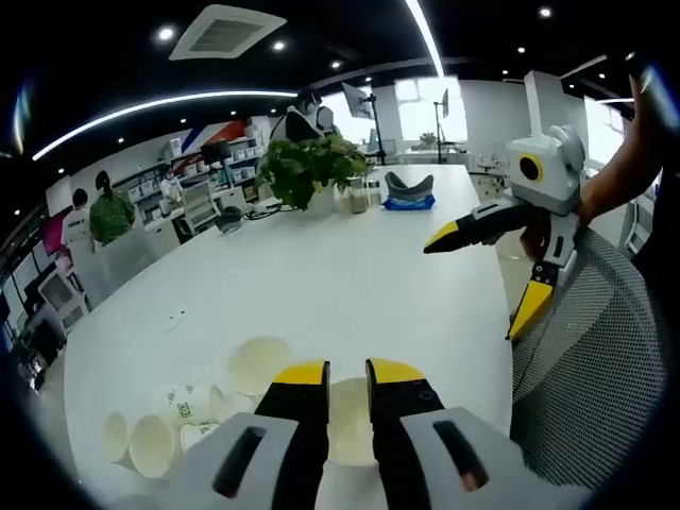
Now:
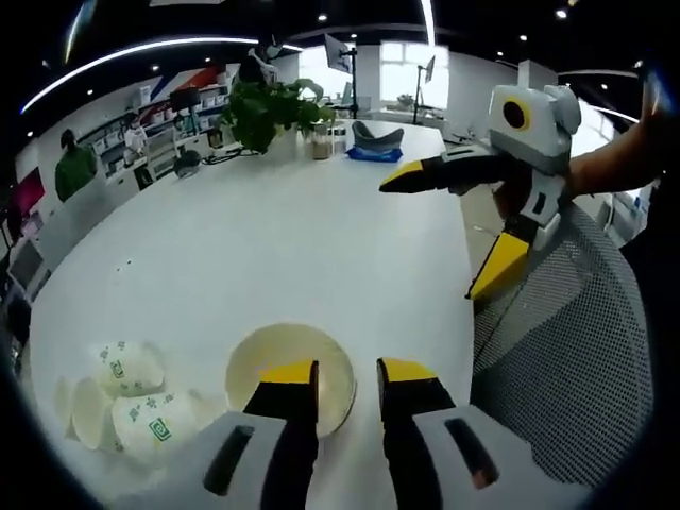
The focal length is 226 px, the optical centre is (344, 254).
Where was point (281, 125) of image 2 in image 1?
[318, 182]
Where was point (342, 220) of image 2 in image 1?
[387, 273]
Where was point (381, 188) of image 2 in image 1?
[425, 250]
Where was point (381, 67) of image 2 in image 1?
[399, 107]
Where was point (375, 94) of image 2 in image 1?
[398, 135]
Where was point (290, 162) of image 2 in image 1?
[330, 216]
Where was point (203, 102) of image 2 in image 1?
[234, 155]
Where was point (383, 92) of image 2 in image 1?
[405, 133]
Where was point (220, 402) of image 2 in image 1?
hidden
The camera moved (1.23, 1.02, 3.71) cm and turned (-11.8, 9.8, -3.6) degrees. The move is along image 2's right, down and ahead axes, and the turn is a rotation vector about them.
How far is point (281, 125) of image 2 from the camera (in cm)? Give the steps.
Match in image 1: (318, 182)
Lens distortion: too large to triangulate
Depth by eye ≈ 60.3 cm
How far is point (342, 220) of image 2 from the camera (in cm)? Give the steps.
Match in image 1: (387, 273)
Lens distortion: small
With the camera's turn undone = (387, 273) rotated by (11.8, -9.8, 3.6) degrees = (348, 228)
Parallax in y = 228 - 220 = 8 px, too small to triangulate
Depth by eye ≈ 39.2 cm
